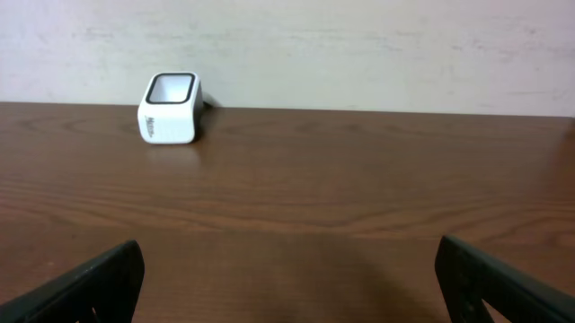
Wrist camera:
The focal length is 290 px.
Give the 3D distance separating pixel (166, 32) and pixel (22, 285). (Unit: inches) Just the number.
17.6

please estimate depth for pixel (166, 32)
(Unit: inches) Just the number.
21.2

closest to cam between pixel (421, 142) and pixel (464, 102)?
pixel (421, 142)

